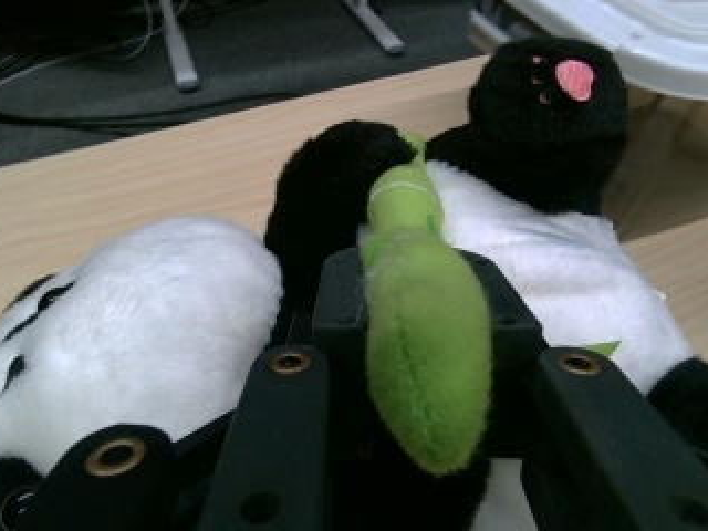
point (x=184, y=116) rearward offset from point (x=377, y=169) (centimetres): 140
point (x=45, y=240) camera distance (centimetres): 31
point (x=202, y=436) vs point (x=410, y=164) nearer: point (x=202, y=436)
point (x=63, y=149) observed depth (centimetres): 139
